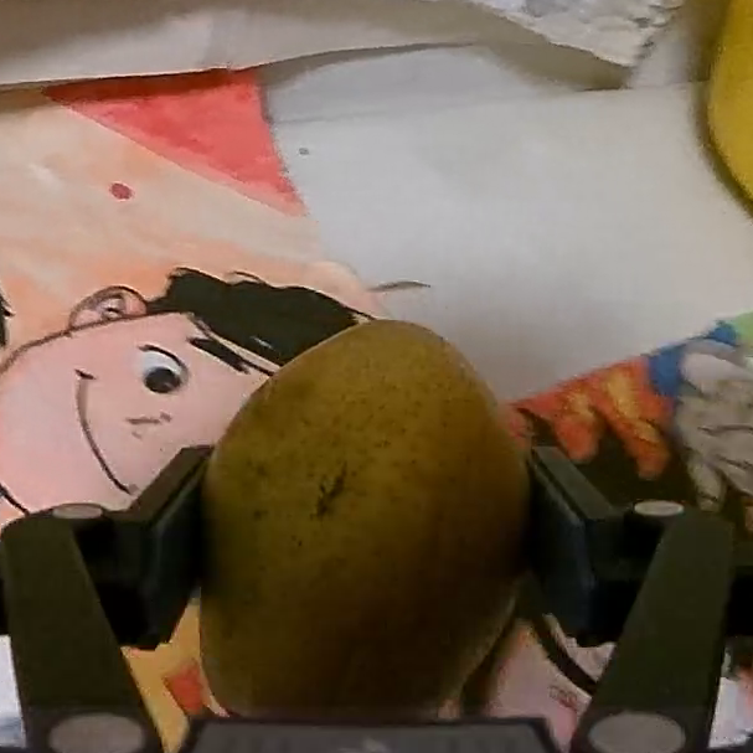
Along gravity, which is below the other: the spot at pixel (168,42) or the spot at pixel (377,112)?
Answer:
spot at pixel (377,112)
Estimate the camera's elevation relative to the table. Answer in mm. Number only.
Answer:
198
